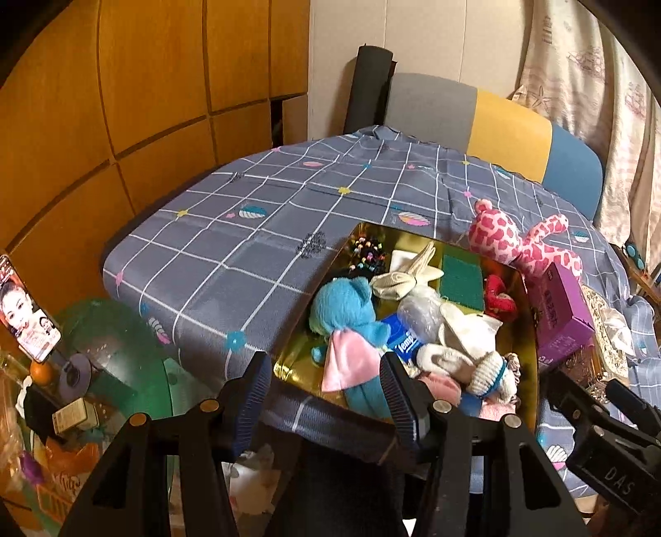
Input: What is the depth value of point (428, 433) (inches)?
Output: That's 2.6 inches.
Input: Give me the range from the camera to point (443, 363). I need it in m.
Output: The camera is 0.228 metres from point (443, 363).
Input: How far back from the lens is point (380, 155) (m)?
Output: Roughly 0.742 metres from the viewpoint.
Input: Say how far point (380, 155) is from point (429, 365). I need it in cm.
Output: About 72.9 centimetres apart.
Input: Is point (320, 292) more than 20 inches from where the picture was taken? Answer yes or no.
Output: no
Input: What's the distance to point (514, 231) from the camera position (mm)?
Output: 319 millimetres from the camera.
